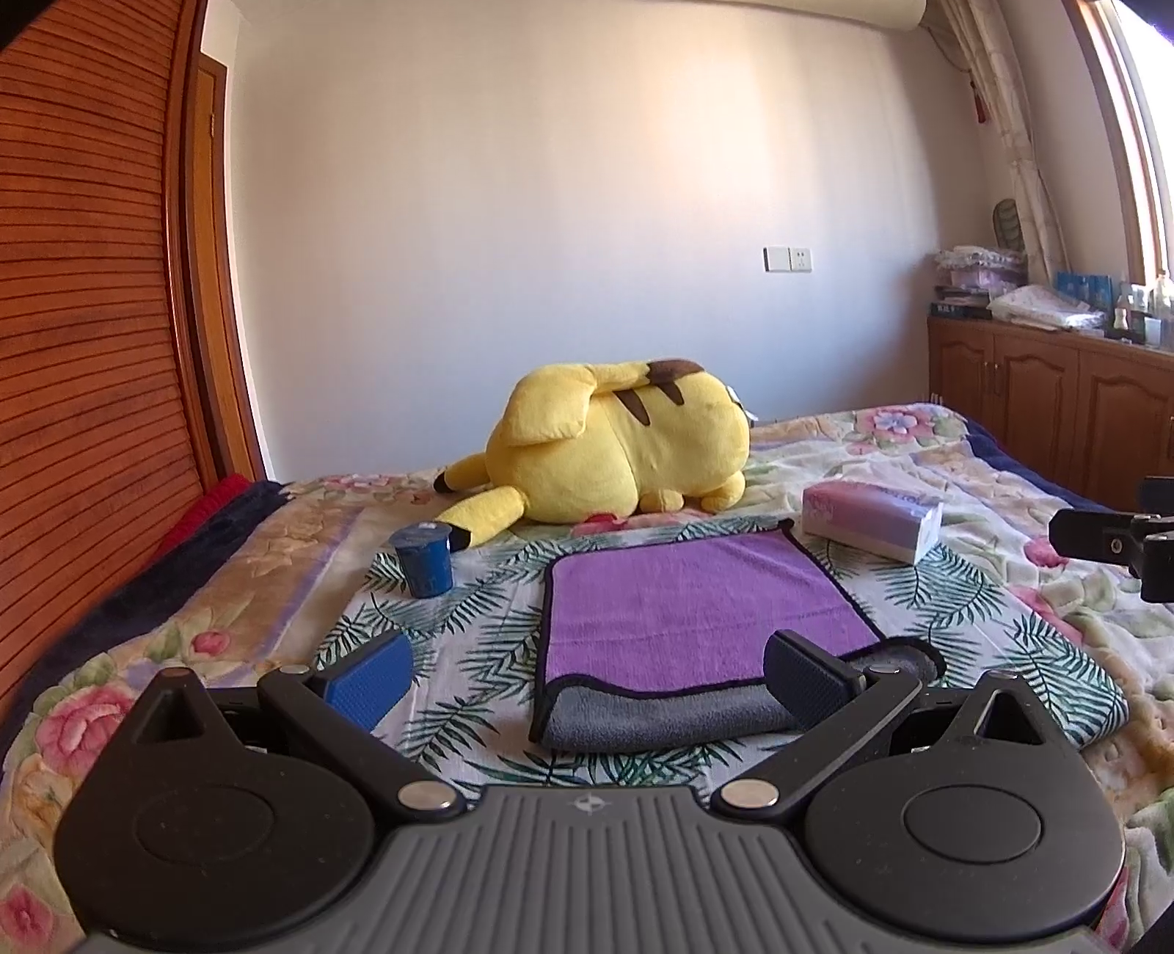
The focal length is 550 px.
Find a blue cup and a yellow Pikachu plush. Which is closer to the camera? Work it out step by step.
Blue cup: at (422, 544), depth ≈ 52.1 cm
Yellow Pikachu plush: at (585, 442), depth ≈ 71.4 cm
Comparison: 52.1 < 71.4
Closer: blue cup
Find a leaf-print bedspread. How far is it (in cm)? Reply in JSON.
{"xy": [462, 720], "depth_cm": 35.2}
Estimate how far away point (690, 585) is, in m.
0.513
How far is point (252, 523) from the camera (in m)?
0.718
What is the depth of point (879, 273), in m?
1.573
